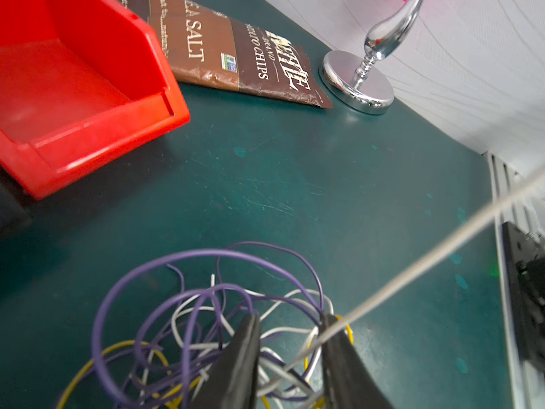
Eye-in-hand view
Query: the brown packet less than 10cm from the end effector fingertips
Answer yes or no.
Result: no
Query: How far off is the red plastic bin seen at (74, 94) from the fingertips in each gripper direction? I need it in centimeters. A rough figure will do.
Result: left: 19cm, up: 7cm, forward: 16cm
